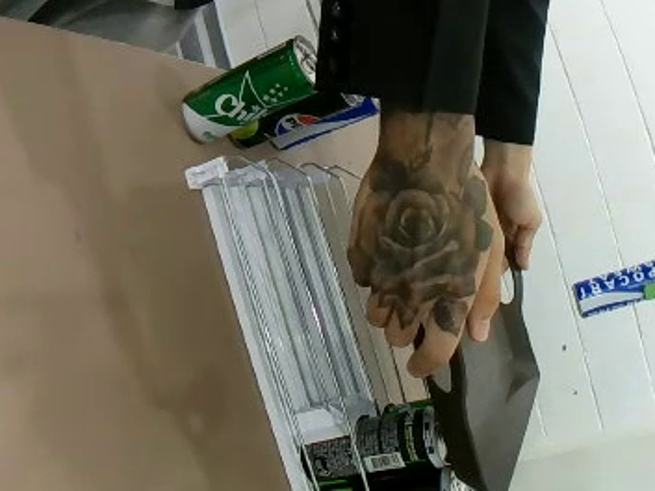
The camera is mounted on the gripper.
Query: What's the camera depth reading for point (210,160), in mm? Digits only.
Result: 632
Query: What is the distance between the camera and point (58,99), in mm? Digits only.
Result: 464
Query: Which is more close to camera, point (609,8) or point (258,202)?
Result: point (258,202)
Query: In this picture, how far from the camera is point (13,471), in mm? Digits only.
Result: 341
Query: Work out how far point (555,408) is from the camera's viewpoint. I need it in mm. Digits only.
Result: 1674
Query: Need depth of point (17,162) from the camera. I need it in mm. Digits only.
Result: 413
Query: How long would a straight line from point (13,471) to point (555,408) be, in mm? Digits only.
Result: 1578
